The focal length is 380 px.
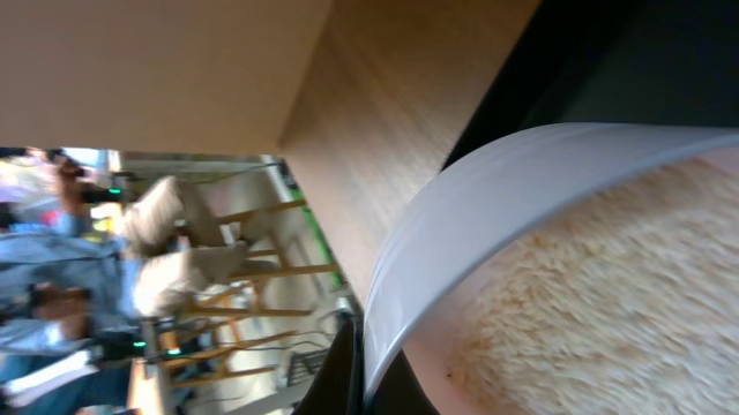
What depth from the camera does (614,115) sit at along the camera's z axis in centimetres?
20.7

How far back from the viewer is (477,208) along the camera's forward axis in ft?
0.262

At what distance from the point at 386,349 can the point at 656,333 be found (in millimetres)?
102

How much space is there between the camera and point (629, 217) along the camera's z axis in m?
0.117

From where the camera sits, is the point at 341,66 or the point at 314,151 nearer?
the point at 341,66

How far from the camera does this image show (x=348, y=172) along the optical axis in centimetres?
39.1

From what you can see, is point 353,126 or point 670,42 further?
point 353,126

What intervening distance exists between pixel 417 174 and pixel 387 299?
24.5 cm

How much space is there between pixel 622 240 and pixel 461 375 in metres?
0.071

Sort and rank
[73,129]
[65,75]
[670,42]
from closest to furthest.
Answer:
1. [670,42]
2. [65,75]
3. [73,129]

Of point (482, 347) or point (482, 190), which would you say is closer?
point (482, 190)

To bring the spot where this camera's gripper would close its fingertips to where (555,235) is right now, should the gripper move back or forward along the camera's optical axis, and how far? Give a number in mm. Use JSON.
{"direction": "forward", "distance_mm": 30}

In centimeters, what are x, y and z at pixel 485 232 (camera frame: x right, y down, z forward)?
(2.1, 0.5, 7.0)

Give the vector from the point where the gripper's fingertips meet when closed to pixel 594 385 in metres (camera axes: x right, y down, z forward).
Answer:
(0.076, 0.027, 0.032)

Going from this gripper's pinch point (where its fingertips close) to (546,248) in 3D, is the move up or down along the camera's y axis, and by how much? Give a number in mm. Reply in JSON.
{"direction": "up", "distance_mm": 20}

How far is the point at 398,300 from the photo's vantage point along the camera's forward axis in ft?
0.256

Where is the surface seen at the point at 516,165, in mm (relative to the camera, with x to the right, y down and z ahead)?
(32, -10, 83)

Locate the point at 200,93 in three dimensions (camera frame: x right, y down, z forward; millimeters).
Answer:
(-186, -123, 401)

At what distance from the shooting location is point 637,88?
0.652ft

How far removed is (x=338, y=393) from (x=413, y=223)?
1.90 inches

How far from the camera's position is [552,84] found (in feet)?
0.761

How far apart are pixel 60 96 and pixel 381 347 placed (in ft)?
1.332

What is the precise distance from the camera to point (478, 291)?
0.424 ft

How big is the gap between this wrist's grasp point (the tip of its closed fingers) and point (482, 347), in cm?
5.7

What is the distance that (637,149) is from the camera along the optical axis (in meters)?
0.067

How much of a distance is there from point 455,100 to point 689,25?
5.54 inches

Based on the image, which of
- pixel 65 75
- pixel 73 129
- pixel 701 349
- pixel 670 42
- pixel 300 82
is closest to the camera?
pixel 701 349
